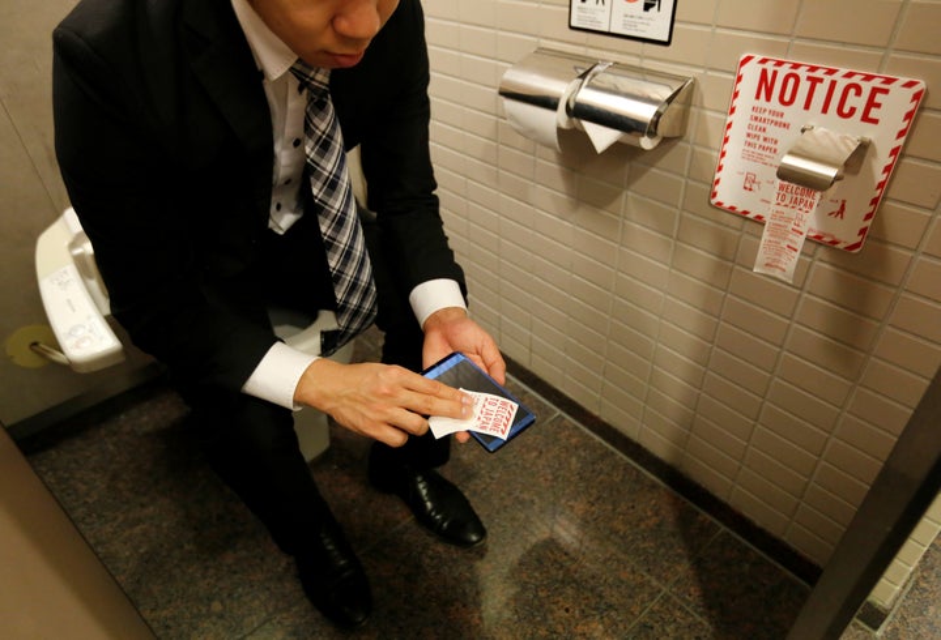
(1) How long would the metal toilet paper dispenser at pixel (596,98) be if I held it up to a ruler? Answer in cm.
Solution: Somewhere around 26.2 cm.
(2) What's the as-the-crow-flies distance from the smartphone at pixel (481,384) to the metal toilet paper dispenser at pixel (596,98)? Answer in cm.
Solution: Best guess: 42.1 cm.
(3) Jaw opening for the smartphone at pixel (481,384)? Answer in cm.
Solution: Something like 8.1 cm.
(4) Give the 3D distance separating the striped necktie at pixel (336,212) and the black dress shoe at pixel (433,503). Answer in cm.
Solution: I get 55.7 cm.
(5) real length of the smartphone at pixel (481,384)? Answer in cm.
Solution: Around 14.0 cm, longest side.
